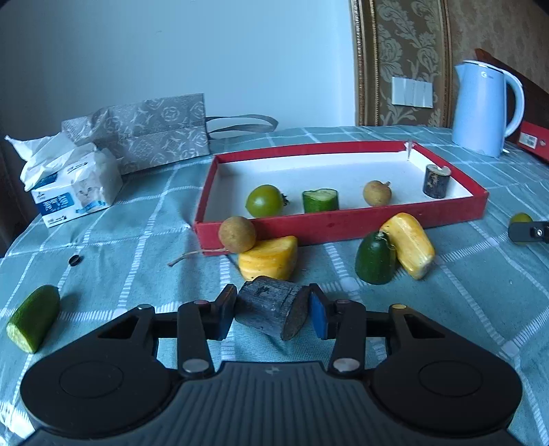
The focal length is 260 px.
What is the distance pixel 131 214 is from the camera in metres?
0.291

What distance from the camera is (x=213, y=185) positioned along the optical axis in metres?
0.300

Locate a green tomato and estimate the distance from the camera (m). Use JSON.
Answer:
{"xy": [264, 200], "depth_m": 0.234}

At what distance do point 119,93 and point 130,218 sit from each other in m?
0.547

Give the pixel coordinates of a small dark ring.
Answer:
[74,259]

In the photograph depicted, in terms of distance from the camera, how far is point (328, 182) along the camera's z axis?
318mm

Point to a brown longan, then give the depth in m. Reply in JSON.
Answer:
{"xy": [376, 192], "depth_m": 0.249}

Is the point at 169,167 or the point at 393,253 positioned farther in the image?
the point at 169,167

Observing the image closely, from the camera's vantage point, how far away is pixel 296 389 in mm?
52

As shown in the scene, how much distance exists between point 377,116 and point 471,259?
61.5 centimetres

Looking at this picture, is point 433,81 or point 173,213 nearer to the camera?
point 173,213

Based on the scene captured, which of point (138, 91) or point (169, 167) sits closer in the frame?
point (169, 167)

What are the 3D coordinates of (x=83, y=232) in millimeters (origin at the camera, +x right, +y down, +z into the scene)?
(-241, 4, 265)

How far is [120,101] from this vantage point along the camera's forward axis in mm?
589

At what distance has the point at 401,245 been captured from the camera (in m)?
0.172

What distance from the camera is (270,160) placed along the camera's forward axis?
358 millimetres

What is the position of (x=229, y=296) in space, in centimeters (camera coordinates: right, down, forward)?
(-2.1, 3.3, 12.3)

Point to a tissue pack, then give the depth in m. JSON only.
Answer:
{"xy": [73, 190], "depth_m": 0.276}

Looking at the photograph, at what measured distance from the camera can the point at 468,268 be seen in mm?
174

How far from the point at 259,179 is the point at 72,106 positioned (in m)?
0.708

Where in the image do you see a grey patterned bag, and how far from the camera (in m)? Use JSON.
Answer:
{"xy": [150, 133], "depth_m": 0.400}

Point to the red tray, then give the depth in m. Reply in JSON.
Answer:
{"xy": [339, 228], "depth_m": 0.208}

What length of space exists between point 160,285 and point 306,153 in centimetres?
26.9
